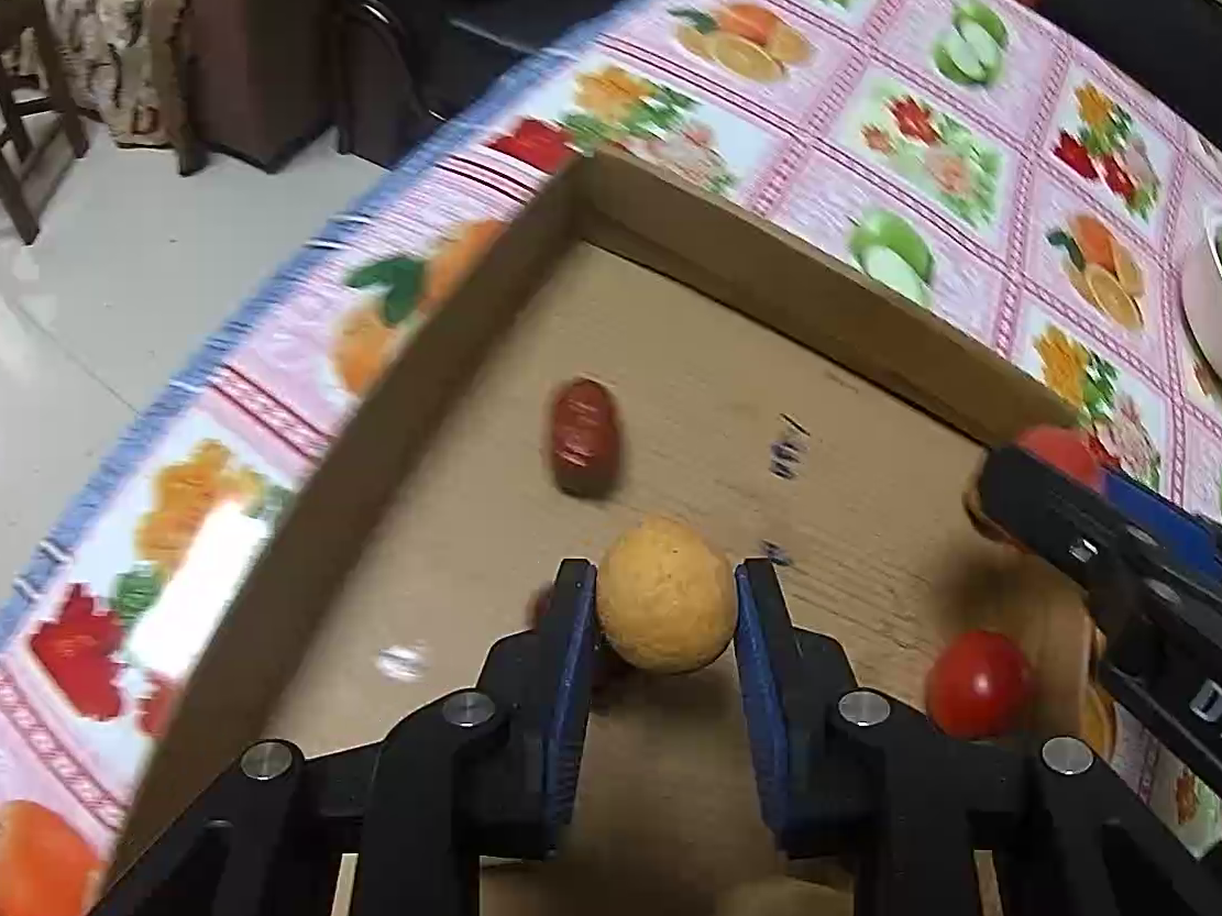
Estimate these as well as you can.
- Seen in the photo, is the red date positioned left or right of the small tomato located at 977,682?
- left
- Which direction, right or left, gets the small yellow-orange fruit located at 664,596 over to the small tomato located at 977,682?
- right
- is the small yellow-orange fruit located at 664,596 too wide for a gripper opening of 1 centimeter?
- yes
- Does moving the small yellow-orange fruit located at 664,596 to where the red date is mean moving it farther from the camera or closer to the camera?
- farther
